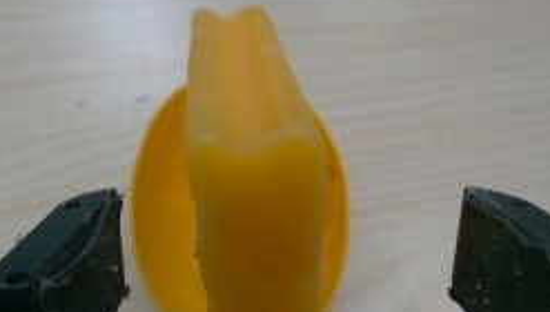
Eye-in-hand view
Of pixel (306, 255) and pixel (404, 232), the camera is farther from pixel (404, 232).
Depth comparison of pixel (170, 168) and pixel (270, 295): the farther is pixel (170, 168).
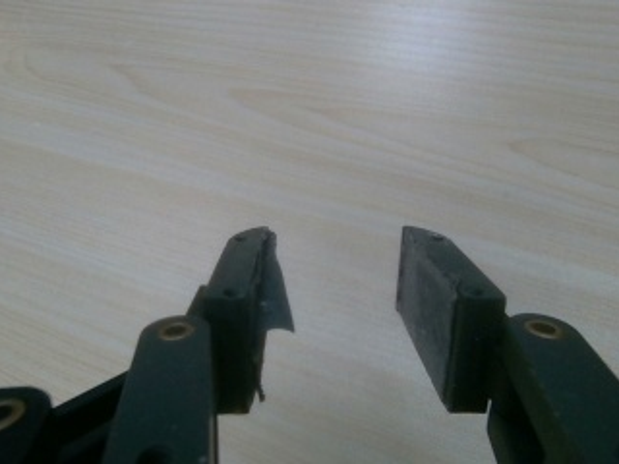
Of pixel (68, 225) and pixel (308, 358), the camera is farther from pixel (68, 225).
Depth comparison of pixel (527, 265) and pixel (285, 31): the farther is pixel (285, 31).
